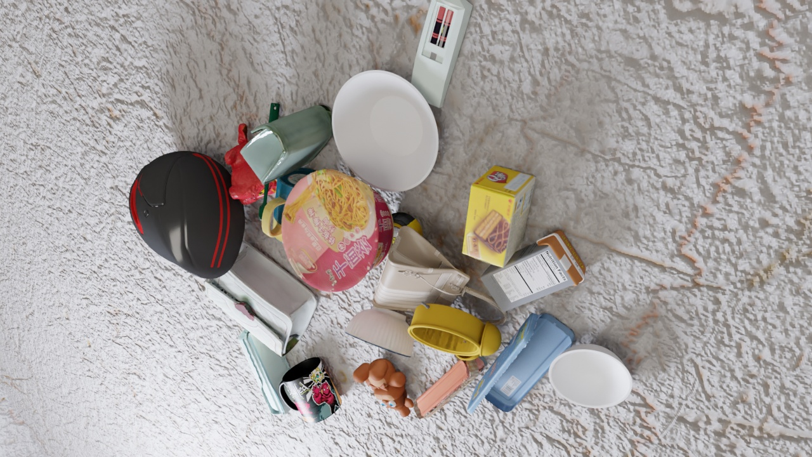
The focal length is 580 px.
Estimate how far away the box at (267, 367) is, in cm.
119.0
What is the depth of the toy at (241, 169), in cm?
98.6
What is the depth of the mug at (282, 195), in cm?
93.9
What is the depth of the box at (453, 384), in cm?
98.9
